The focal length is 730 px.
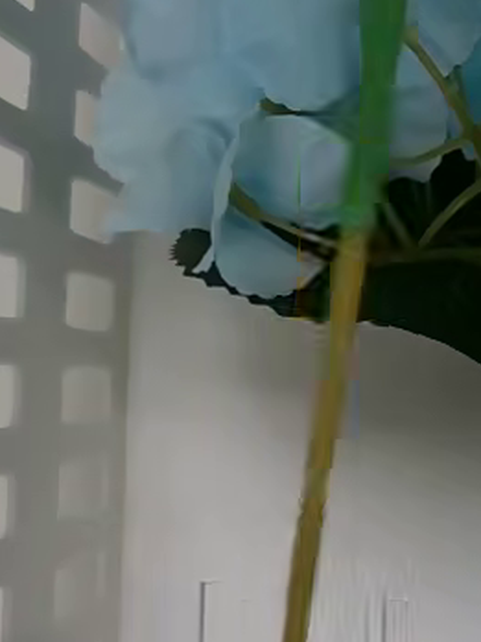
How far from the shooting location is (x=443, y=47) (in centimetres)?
12.6

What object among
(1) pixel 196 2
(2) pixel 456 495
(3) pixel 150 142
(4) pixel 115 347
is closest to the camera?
(1) pixel 196 2

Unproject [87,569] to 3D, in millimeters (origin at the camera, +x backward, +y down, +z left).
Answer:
(-198, 68, 42)

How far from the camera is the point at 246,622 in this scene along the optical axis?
198 millimetres

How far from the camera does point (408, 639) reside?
18.5cm

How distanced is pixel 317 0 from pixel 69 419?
12.1cm

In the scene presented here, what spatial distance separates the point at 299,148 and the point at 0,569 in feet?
0.376

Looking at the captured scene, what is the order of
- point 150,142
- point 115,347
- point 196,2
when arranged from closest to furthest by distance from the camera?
point 196,2, point 150,142, point 115,347

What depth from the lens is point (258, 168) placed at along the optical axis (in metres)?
0.144

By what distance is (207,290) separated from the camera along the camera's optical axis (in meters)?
0.212

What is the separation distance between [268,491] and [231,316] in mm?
50

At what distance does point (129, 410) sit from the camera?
0.215 m

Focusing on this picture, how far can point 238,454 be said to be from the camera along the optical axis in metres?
0.204

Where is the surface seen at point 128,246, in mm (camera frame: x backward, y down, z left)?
(-218, -22, 33)

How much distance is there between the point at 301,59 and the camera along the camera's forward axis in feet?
0.422

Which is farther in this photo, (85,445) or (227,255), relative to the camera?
(85,445)

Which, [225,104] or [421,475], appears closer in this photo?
[225,104]

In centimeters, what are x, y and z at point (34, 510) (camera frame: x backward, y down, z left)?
(-17.7, 4.6, 5.0)

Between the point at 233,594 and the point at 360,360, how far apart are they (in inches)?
2.91

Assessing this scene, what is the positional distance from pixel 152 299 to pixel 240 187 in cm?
7.8

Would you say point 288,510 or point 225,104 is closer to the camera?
point 225,104

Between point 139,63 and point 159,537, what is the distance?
13.1cm

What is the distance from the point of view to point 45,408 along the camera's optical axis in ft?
0.595
